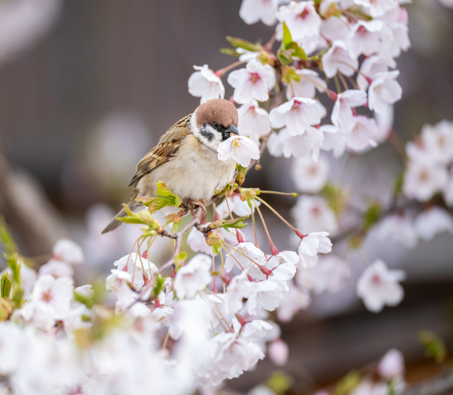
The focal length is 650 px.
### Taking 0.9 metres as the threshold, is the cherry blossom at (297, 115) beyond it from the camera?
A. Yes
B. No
B. No

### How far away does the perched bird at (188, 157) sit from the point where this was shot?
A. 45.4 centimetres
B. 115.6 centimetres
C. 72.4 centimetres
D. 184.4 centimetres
A. 45.4 centimetres

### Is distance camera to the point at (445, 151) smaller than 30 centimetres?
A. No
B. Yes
A. No

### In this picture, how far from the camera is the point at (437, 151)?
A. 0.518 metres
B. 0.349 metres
A. 0.518 metres

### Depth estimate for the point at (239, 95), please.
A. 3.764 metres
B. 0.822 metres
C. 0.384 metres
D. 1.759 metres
C. 0.384 metres

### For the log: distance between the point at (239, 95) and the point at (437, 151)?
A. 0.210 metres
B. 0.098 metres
A. 0.210 metres

